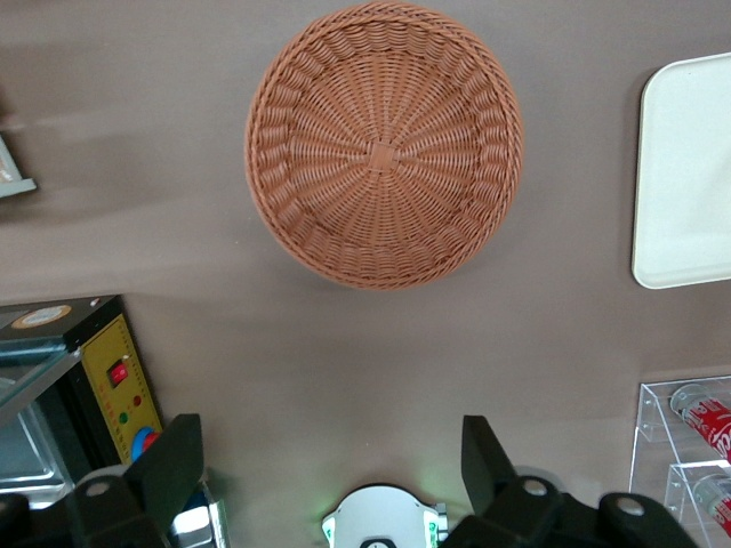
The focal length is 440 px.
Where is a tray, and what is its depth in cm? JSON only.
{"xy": [685, 171], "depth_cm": 51.9}
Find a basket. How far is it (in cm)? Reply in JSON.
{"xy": [385, 143], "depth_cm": 49.9}
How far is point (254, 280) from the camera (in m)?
0.579
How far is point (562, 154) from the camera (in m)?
0.516
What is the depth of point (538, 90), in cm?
49.1
